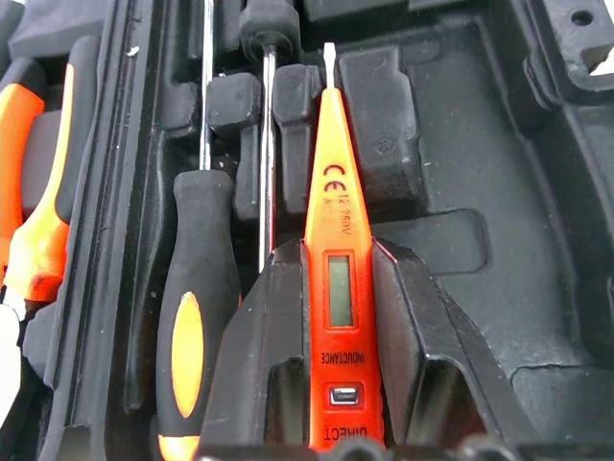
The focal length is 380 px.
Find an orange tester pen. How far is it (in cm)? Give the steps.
Location: (337, 279)
Opposite edges: (306, 247), (371, 245)
Span in pixels = sqrt((371 - 306)^2 + (247 - 245)^2) = 65 px
True span ≈ 1.6 cm
Distance from the camera = focal length * true span / span in pixels = 380 * 1.6 / 65 = 9.4 cm
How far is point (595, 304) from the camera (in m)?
0.091
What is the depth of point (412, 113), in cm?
10.8
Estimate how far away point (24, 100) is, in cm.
15.1
